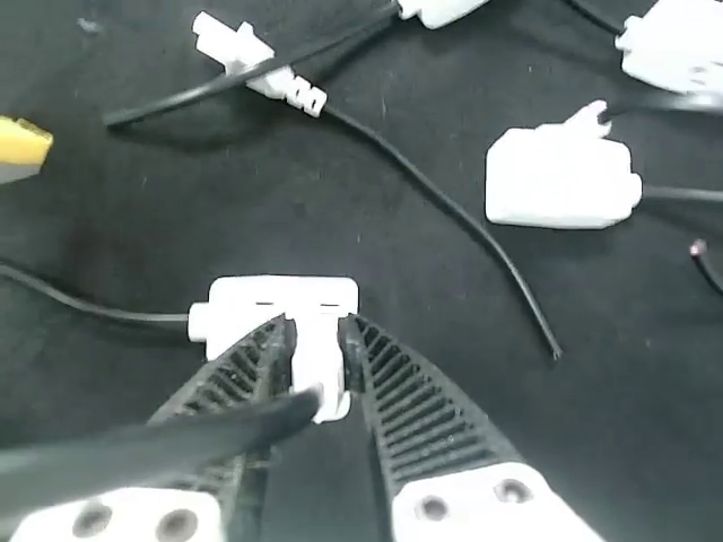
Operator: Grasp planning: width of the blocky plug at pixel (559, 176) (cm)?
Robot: 5.3
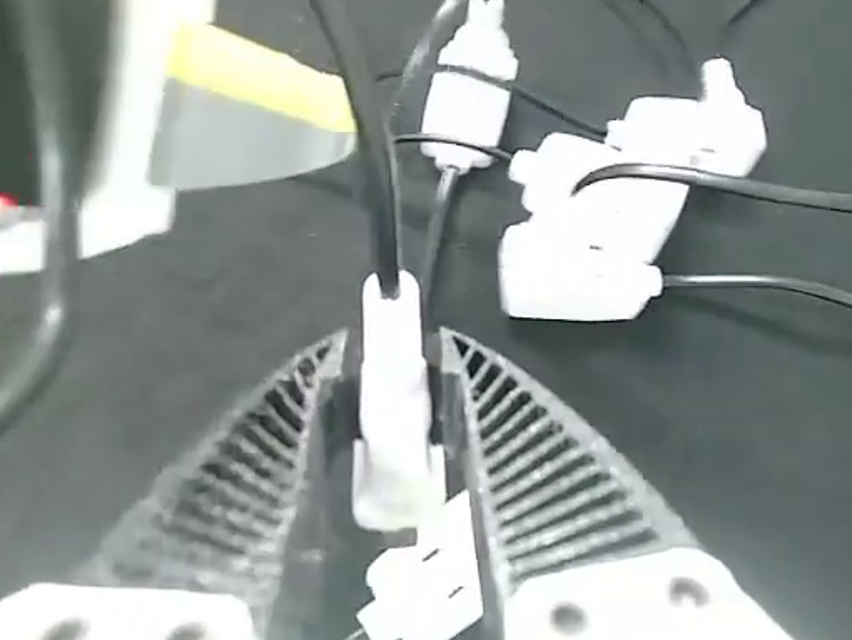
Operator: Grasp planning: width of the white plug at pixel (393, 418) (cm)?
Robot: 1.2
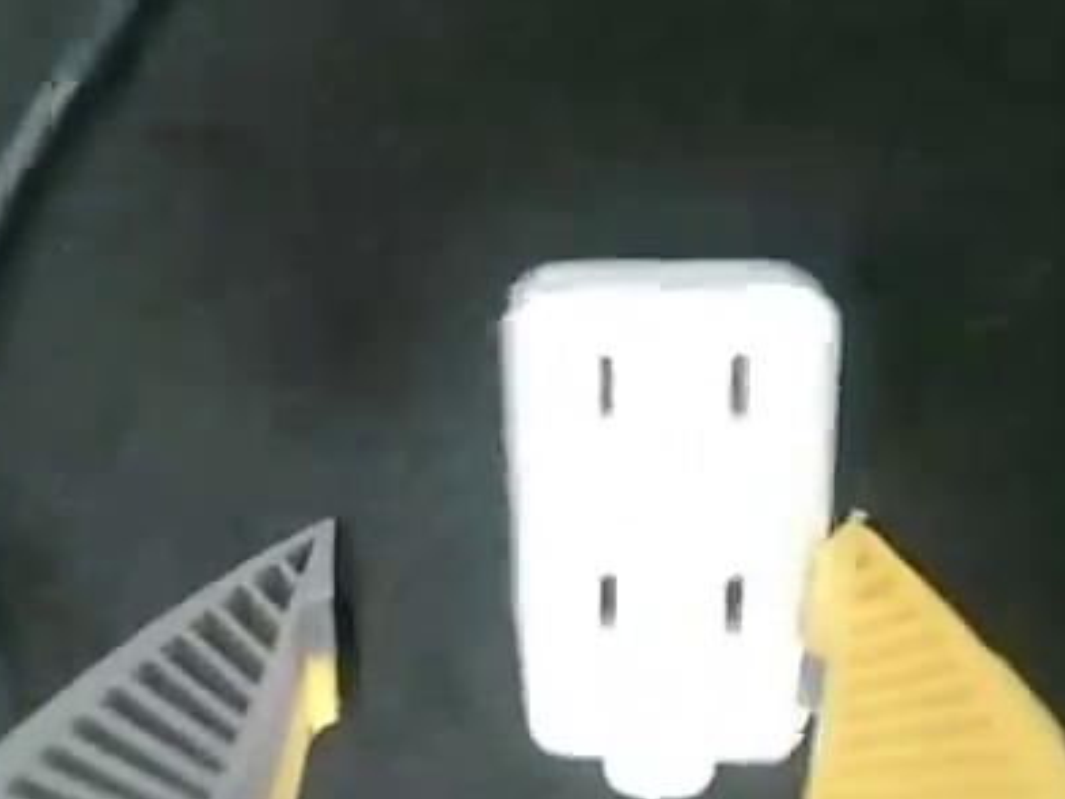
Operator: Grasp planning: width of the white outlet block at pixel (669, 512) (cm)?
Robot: 2.9
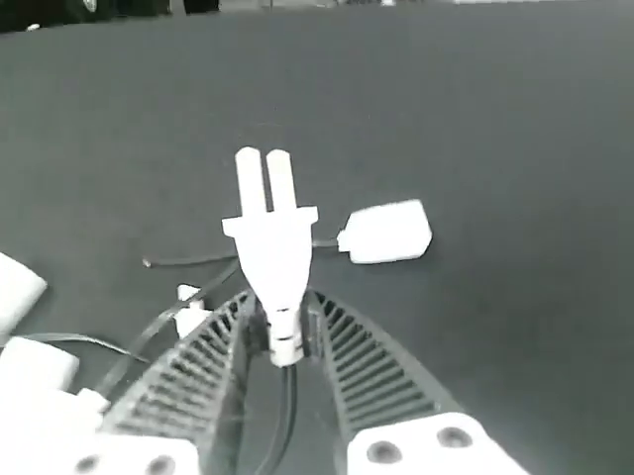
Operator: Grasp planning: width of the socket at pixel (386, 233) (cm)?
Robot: 3.7
